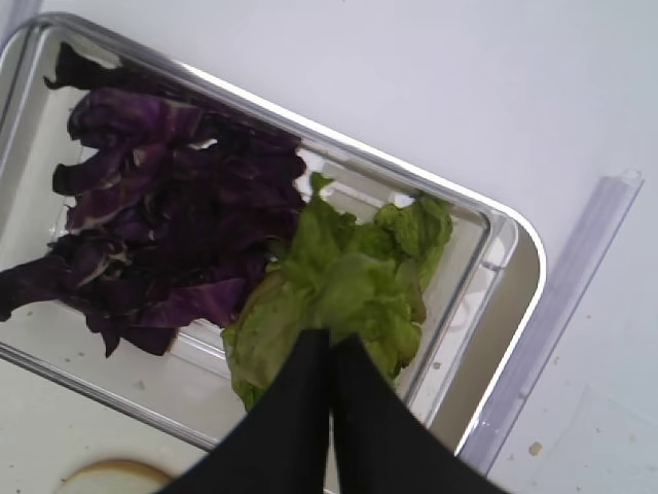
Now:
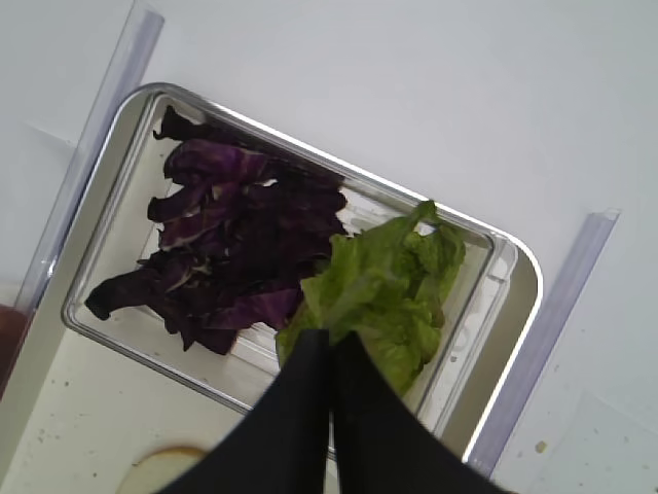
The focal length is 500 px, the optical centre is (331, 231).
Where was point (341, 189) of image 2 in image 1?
[299, 151]
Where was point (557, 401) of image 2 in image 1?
[557, 399]
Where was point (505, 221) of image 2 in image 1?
[500, 189]
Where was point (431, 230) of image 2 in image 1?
[410, 201]
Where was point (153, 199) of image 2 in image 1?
[59, 166]
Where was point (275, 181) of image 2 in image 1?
[214, 142]
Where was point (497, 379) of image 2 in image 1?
[488, 380]
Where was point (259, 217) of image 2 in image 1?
[191, 190]
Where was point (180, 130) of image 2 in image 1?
[83, 76]
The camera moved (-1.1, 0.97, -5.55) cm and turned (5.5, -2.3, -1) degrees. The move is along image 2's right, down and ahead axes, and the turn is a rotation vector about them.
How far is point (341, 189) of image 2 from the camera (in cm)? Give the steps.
In image 1: (299, 151)
Lens distortion: small
With the camera's turn undone = (299, 151) rotated by (-5.5, 2.3, 1) degrees = (320, 199)
Disparity in x = 320 - 341 = -21 px
Pixels from centre = 320 - 331 = -11 px
Depth = (focal length * move right - pixels from centre * move ahead) / disparity = (500 * (-1.1) - (-11) * (-5.55)) / (-21) = (-550 - 61.05) / (-21) = -611.05 / (-21) = 29.1 cm
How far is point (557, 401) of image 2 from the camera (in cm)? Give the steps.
In image 1: (557, 399)
Lens distortion: small
With the camera's turn undone = (557, 399) rotated by (-5.5, 2.3, 1) degrees = (588, 463)
Disparity in y = 463 - 401 = 62 px
Pixels from centre = 463 - 231 = 232 px
Depth = (focal length * move down - pixels from centre * move ahead) / disparity = (500 * 0.97 - 232 * (-5.55)) / 62 = (485 - (-1287.6)) / 62 = 1772.6 / 62 = 28.6 cm
